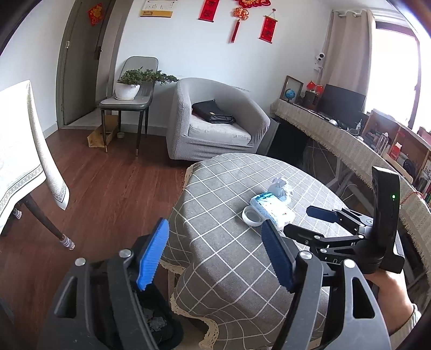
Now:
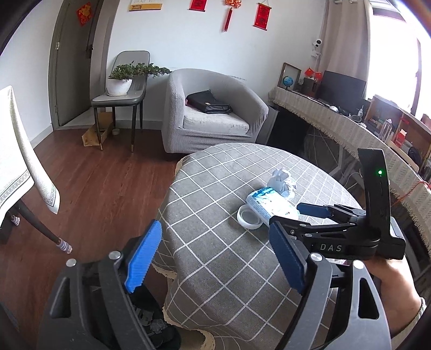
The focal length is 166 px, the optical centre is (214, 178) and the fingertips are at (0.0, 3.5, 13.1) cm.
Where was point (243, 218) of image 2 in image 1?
[247, 216]
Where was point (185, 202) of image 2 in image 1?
[198, 202]
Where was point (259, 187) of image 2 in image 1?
[260, 192]
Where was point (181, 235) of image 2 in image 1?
[196, 228]
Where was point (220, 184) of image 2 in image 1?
[227, 188]
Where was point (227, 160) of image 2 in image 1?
[233, 168]
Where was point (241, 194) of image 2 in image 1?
[245, 197]
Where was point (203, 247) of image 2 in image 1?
[214, 238]
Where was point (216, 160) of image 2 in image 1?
[224, 167]
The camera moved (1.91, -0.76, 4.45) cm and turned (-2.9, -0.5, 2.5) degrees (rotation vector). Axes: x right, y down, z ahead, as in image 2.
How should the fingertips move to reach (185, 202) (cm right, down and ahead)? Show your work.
Same point in image 1: (198, 202)
Lens distortion: too large to triangulate
Depth ~ 23.3 cm
Right of the camera = (x - centre x) * depth / focal length = (185 - 214) * 23.3 / 166 = -4.1 cm
Down from the camera = (y - centre y) * depth / focal length = (202 - 178) * 23.3 / 166 = 3.4 cm
Offset = (right, down, depth) - fingertips = (-4.1, 3.4, 23.3) - (0.0, 3.5, 13.1) = (-4.1, -0.1, 10.2) cm
Would closing now pinch that exact spot? no
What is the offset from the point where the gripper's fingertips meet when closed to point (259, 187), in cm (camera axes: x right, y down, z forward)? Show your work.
Same point in image 1: (260, 192)
Lens distortion: small
With the camera's turn undone = (260, 192) rotated by (2.9, 0.5, -2.5) degrees = (262, 182)
Disparity in y = 182 - 187 = -5 px, too small to triangulate
Depth ~ 29.9 cm
Right of the camera ~ 8.3 cm
Down from the camera ~ 1.6 cm
Offset = (right, down, depth) - fingertips = (8.3, 1.6, 29.9) - (0.0, 3.5, 13.1) = (8.3, -1.9, 16.8) cm
Would closing now pinch that exact spot? no
